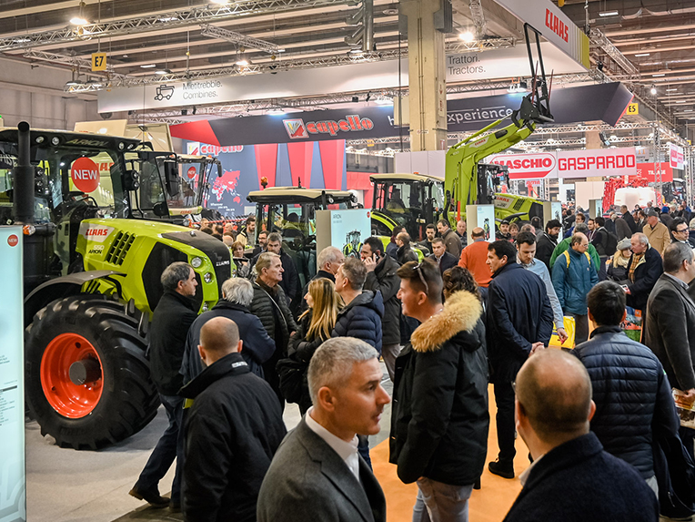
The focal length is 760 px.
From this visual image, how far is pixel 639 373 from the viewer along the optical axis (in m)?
3.43

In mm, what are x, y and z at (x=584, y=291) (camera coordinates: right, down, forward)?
(2509, 327, 8174)

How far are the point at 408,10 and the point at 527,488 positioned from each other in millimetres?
13588

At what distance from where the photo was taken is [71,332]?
588cm

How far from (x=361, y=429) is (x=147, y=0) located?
16764 millimetres

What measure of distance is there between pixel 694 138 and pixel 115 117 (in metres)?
39.2

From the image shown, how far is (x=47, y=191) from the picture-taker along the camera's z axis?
6537mm

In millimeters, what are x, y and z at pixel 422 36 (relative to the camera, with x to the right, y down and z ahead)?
(1390, -4154, 14159)

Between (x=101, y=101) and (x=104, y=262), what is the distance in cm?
1802

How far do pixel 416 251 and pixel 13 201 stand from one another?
4.47m

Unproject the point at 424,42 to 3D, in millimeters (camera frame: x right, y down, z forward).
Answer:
(1422, -4048, 14145)

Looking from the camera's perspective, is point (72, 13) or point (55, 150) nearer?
point (55, 150)

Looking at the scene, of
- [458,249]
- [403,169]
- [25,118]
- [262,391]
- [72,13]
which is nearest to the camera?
[262,391]

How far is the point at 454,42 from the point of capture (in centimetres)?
1927

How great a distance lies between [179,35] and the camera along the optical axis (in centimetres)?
2024

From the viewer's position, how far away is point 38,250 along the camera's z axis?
6.51m

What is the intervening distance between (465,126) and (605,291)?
18.4 meters

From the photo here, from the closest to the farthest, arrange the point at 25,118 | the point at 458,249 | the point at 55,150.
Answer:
the point at 55,150 < the point at 458,249 < the point at 25,118

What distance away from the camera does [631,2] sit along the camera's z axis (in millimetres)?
17240

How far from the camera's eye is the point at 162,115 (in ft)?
87.9

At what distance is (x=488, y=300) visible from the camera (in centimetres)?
523

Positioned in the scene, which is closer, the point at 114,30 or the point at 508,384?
the point at 508,384

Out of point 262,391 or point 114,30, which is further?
point 114,30
